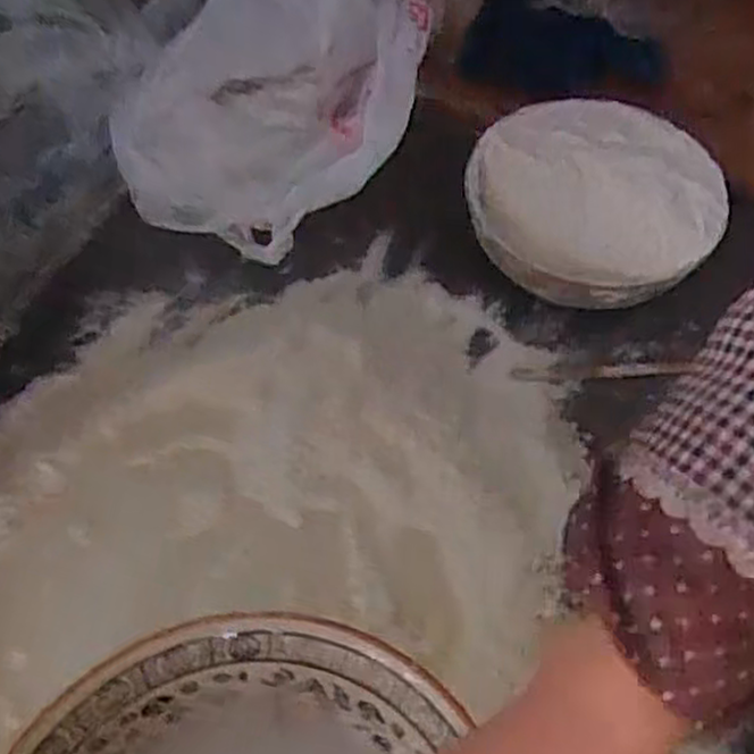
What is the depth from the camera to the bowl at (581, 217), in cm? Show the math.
Edges: (465, 204), (729, 204)
True size parallel to the image plane ≈ 20.0 cm
Apparent size = 729 − 465 = 264 px
Focal length ≈ 840 px
Depth = focal length × true size / apparent size = 840 × 20.0 / 264 = 63.6 cm
